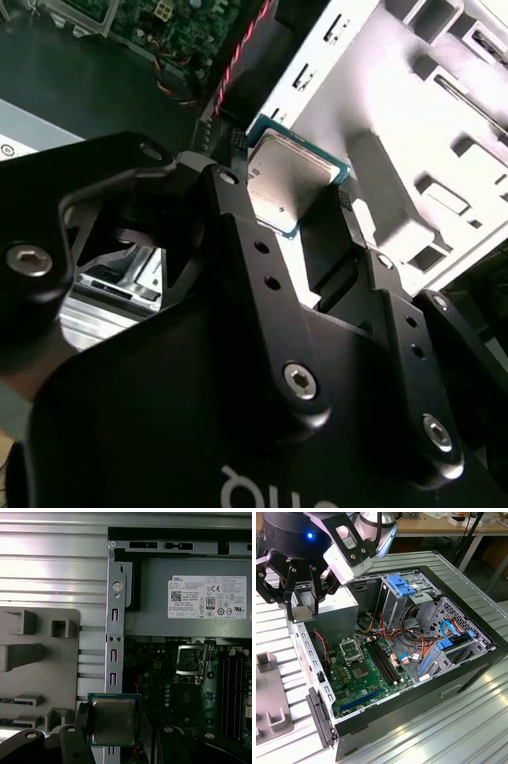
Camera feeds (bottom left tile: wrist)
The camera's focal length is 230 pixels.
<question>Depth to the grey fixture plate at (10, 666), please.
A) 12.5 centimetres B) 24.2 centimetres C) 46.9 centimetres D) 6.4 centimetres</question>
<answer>B</answer>
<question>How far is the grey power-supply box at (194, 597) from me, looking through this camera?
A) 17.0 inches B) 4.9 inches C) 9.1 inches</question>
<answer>C</answer>
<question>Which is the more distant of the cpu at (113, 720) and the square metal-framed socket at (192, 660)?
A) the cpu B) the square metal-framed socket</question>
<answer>B</answer>
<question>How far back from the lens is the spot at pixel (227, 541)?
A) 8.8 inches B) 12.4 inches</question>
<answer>A</answer>
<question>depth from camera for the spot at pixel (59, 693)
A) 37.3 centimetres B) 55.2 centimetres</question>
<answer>A</answer>
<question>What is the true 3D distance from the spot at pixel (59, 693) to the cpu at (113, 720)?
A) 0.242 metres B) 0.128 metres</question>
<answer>A</answer>
